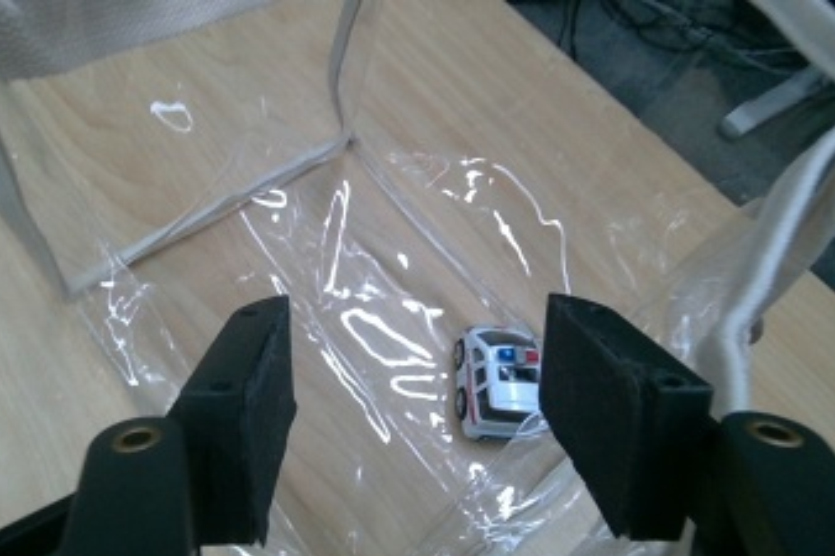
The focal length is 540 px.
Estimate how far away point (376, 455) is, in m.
0.272
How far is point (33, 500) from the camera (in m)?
0.240
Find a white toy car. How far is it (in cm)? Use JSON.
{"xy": [495, 352], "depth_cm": 26.5}
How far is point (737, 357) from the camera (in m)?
0.074
